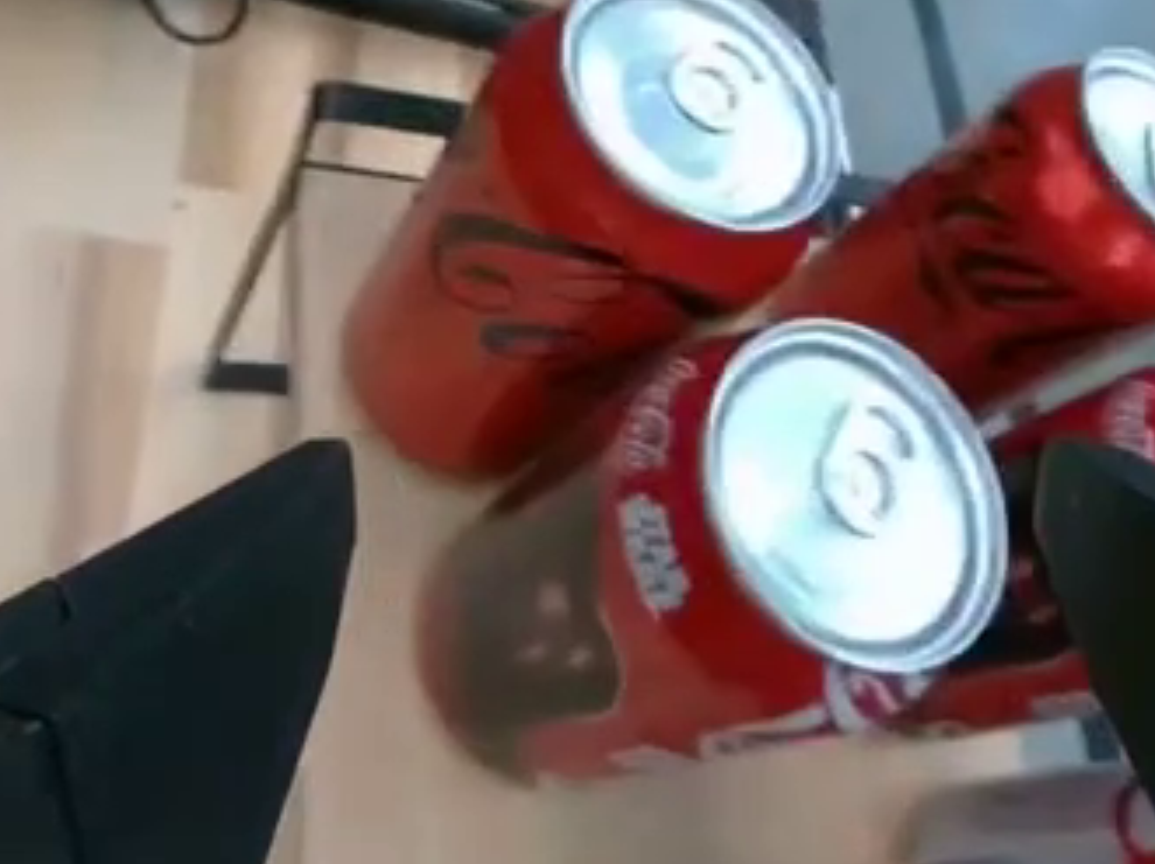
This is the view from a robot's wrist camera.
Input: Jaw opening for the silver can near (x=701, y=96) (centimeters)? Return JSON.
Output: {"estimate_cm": 5}
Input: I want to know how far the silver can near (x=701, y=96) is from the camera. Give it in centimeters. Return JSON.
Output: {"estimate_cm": 19}
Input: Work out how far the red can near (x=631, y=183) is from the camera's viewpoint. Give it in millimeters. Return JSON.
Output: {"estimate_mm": 178}
